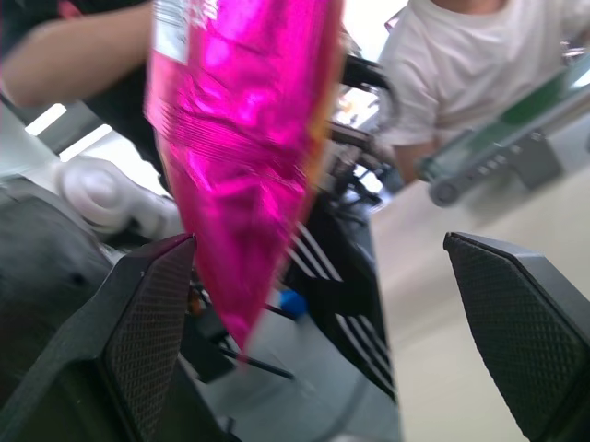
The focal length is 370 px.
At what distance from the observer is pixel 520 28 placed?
73.5cm

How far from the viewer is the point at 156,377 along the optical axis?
0.072 metres

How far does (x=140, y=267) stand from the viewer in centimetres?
7.3

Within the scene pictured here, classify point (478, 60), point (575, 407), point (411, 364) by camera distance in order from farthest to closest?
1. point (478, 60)
2. point (411, 364)
3. point (575, 407)

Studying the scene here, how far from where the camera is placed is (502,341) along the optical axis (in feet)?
0.252

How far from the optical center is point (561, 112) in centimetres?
38.7

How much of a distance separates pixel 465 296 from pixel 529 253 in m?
0.023

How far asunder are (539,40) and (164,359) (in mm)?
959

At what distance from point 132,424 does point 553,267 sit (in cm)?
8.4

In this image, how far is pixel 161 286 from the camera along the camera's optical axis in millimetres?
77

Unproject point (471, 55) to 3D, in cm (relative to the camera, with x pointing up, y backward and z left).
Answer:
(33.2, -74.4, -37.1)

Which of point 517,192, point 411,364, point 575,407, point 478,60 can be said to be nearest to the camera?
point 575,407

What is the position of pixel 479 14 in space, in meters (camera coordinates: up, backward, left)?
(0.409, -0.730, -0.381)

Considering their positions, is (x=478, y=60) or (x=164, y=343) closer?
(x=164, y=343)

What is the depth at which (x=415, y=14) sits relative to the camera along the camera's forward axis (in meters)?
0.752

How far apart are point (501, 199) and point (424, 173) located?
3.83 inches

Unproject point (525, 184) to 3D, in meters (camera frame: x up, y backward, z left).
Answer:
(0.038, -0.421, -0.273)

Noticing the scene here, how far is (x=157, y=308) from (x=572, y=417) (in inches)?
3.03

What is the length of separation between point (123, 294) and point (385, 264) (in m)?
0.488

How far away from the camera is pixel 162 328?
0.076m

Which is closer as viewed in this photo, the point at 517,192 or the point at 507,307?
the point at 507,307

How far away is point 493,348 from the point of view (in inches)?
3.17

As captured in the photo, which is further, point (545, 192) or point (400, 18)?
point (400, 18)
